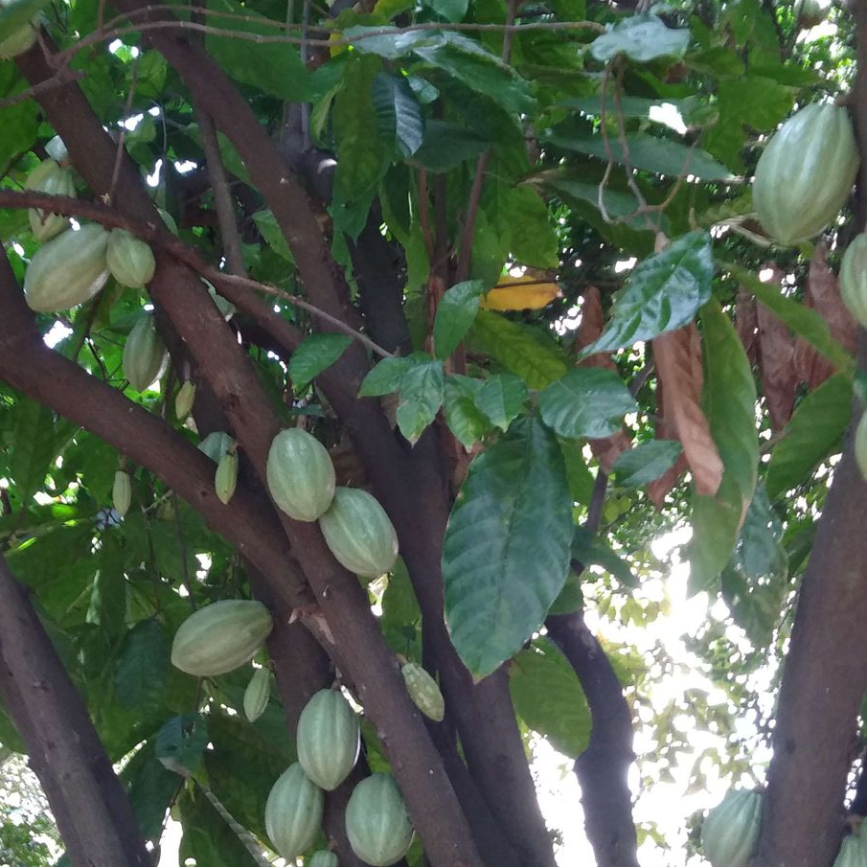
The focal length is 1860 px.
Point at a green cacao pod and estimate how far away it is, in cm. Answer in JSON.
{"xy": [804, 173], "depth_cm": 191.3}
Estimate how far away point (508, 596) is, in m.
2.05
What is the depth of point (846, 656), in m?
2.19
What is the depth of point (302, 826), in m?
2.61
